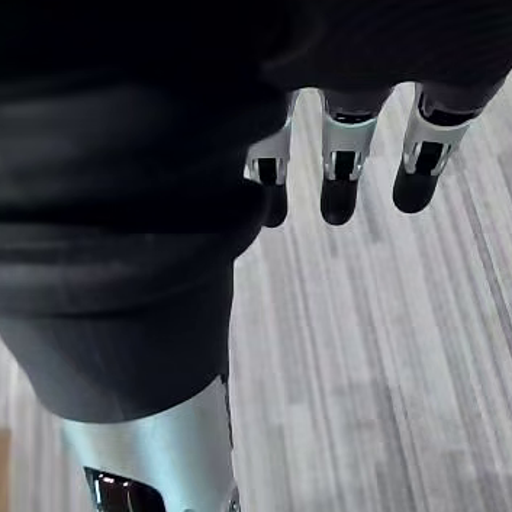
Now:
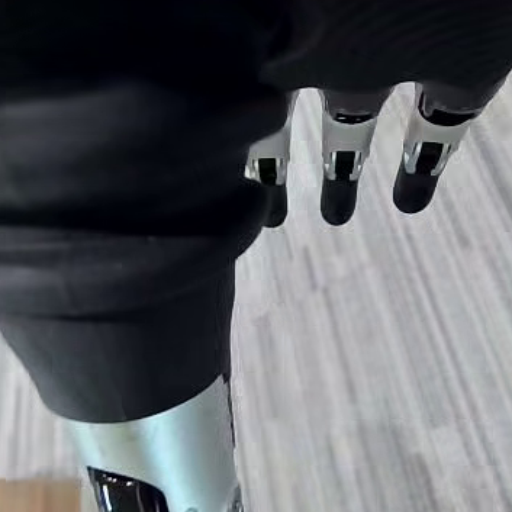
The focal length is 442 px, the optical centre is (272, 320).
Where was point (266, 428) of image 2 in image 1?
hidden
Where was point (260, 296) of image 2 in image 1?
hidden
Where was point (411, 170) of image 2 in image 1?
on the gripper
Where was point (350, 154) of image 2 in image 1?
on the gripper
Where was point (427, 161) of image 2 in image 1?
on the gripper
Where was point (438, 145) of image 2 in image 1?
on the gripper
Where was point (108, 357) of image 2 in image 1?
on the gripper
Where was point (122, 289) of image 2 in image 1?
on the gripper
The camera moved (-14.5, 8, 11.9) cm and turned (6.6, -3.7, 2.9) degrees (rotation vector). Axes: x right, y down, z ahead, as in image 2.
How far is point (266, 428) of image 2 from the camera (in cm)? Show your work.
Same point in image 1: hidden, so can't triangulate
Estimated depth ≈ 75.6 cm
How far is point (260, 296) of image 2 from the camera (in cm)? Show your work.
Same point in image 1: hidden, so can't triangulate
Estimated depth ≈ 84.6 cm
